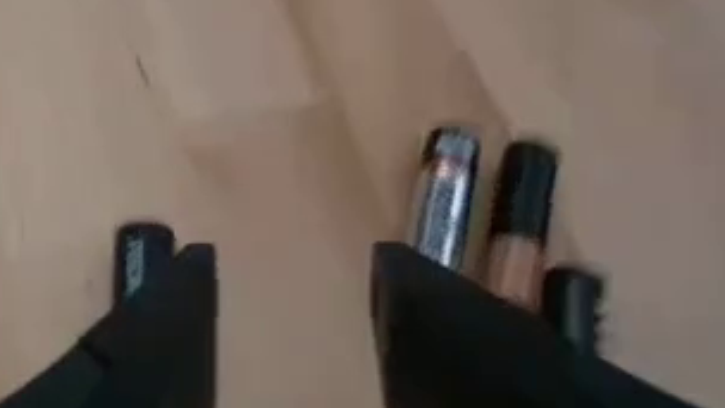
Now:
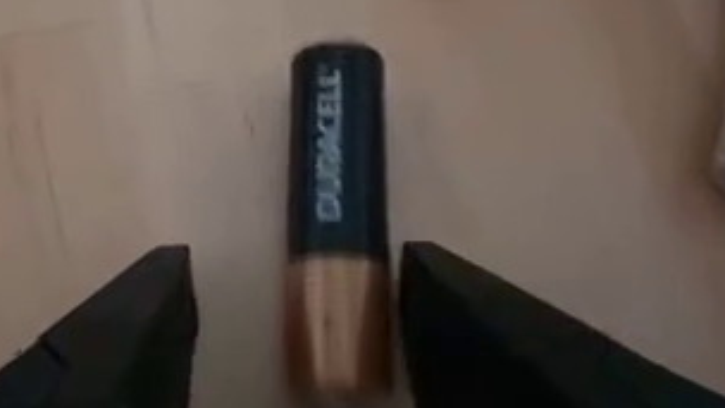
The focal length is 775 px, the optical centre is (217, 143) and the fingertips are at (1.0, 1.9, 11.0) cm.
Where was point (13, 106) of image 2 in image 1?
out of view
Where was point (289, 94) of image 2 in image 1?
[113, 257]
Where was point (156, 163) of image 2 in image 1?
[22, 310]
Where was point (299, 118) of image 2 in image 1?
[117, 272]
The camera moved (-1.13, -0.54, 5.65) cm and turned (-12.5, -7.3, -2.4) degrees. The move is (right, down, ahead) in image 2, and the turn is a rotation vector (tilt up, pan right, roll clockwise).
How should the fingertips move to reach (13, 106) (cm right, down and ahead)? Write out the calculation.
Match in image 1: out of view, so can't triangulate
Depth ≈ 11.4 cm
Right of the camera = (x - centre x) · depth / focal length = (13 - 217) · 11.4 / 775 = -3.0 cm
Down from the camera = (y - centre y) · depth / focal length = (106 - 143) · 11.4 / 775 = -0.5 cm
Offset = (right, down, depth) - fingertips = (-3.0, -0.5, 11.4) - (1.0, 1.9, 11.0) = (-4.0, -2.4, 0.4) cm
Between the fingers? no
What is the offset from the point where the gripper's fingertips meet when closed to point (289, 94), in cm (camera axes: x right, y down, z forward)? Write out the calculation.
Match in image 1: (113, 257)
Lens distortion: small
Corrected for the turn = (113, 257) rotated by (12.5, 7.3, 2.4) degrees = (212, 84)
Disparity in x = 212 - 289 = -77 px
Pixels from centre = 212 - 217 = -5 px
Depth = (focal length · move right - pixels from centre · move ahead) / disparity = (775 · (-1.13) - (-5) · 5.65) / (-77) = (-875.75 - (-28.25)) / (-77) = -847.5 / (-77) = 11.0 cm
Right of the camera = (x - centre x) · depth / focal length = (289 - 217) · 11.0 / 775 = 1.0 cm
Down from the camera = (y - centre y) · depth / focal length = (94 - 143) · 11.0 / 775 = -0.7 cm
Offset = (right, down, depth) - fingertips = (1.0, -0.7, 11.0) - (1.0, 1.9, 11.0) = (0.0, -2.6, 0.0) cm
Between the fingers? no
